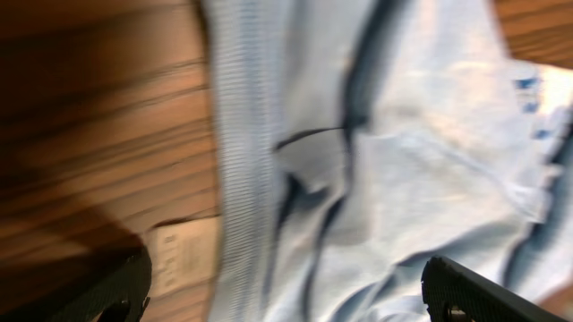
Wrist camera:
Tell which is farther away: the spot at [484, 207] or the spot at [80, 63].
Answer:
spot at [484, 207]
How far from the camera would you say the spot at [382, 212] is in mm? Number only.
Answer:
121
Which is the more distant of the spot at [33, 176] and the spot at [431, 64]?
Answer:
spot at [431, 64]
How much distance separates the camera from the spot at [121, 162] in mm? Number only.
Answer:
83
